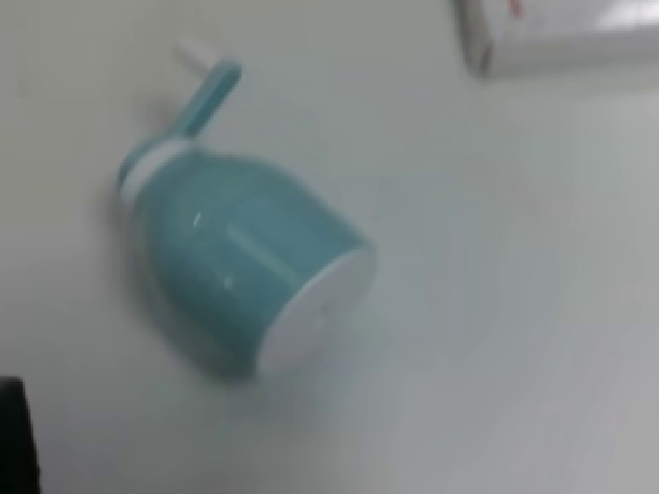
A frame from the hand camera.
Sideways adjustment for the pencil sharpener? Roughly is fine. 5 cm left
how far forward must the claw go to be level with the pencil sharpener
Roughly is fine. 17 cm
